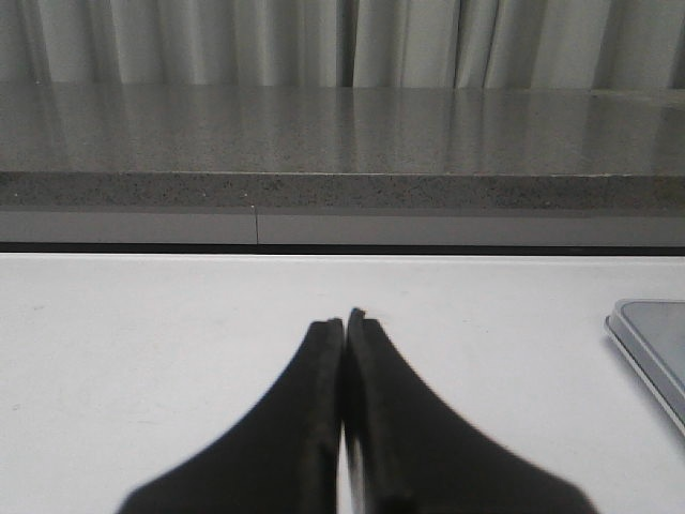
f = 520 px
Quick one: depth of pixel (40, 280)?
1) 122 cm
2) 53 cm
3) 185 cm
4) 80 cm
2
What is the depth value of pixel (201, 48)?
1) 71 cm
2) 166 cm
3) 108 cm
3
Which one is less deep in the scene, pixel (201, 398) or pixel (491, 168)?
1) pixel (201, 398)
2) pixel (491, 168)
1
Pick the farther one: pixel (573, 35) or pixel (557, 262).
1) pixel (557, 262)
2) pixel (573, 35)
2
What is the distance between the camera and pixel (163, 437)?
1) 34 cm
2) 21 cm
1
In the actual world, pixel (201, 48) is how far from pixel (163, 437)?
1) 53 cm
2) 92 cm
2
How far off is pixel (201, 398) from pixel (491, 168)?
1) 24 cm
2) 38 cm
2
